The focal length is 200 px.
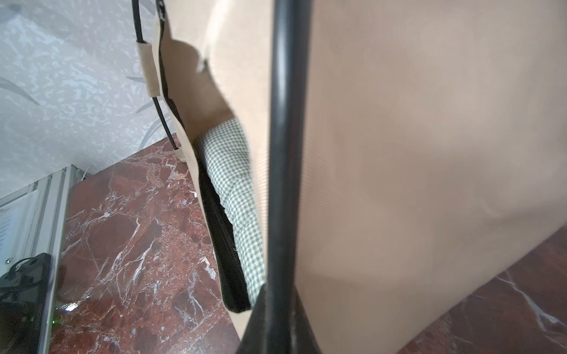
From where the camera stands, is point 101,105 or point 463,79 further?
point 101,105

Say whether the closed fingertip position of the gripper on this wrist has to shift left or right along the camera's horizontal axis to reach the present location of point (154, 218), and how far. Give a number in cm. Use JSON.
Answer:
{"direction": "left", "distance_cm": 20.7}

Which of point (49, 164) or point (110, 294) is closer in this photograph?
point (110, 294)

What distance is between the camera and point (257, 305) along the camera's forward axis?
2.76 inches

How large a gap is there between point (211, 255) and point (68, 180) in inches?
16.04

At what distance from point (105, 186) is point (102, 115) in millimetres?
154

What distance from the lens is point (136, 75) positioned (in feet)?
1.401

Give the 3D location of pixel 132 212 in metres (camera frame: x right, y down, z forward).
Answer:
(-0.255, 0.057, 0.352)

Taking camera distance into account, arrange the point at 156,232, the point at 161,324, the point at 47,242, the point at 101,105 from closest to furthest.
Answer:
the point at 161,324, the point at 156,232, the point at 47,242, the point at 101,105

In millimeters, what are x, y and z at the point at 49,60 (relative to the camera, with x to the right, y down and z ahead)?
(-406, -196, 355)

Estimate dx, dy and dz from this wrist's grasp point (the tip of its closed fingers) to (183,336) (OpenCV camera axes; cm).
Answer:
(-11.0, 12.3, 13.7)

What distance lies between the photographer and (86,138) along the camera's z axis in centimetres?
44.8

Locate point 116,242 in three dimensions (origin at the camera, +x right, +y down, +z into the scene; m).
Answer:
(-0.259, 0.098, 0.322)

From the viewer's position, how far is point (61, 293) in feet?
0.952

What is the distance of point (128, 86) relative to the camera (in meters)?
0.431

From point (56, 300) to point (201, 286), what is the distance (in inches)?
8.70

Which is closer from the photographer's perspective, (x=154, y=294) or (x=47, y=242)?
(x=154, y=294)

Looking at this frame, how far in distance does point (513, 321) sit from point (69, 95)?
0.729 metres

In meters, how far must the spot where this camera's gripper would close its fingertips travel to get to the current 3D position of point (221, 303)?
0.190

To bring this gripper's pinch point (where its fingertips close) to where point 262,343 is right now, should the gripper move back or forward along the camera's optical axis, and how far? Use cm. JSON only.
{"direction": "back", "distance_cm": 3.7}

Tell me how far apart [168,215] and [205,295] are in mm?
147

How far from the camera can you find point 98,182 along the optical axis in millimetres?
414

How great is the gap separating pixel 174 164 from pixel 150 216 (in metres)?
0.107

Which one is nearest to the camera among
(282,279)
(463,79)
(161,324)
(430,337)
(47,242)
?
(282,279)

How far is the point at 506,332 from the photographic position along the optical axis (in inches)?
7.49

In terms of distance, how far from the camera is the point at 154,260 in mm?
294

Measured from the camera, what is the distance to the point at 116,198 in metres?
0.380
